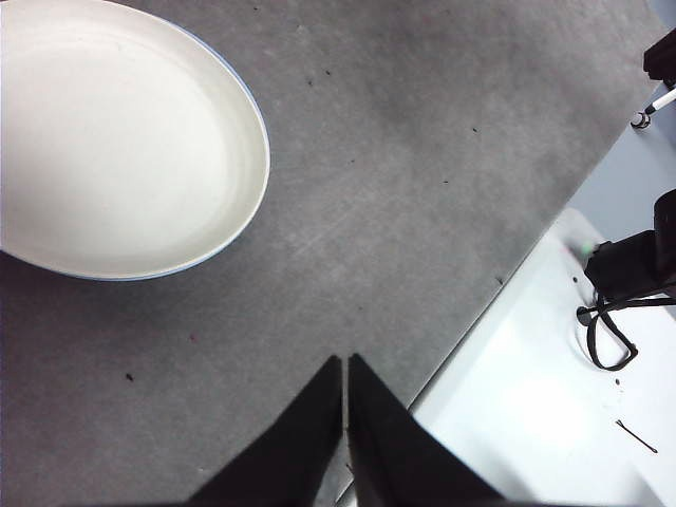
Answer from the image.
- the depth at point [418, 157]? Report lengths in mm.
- Seen from the camera, point [418, 157] lies at a depth of 451mm.
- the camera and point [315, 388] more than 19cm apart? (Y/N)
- N
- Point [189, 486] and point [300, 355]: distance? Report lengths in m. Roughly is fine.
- The distance of point [189, 486] from point [300, 355] is about 0.11m.
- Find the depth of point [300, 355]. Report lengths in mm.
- The z-distance from the camera to point [300, 355] is 344mm.
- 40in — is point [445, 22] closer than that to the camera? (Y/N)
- Y
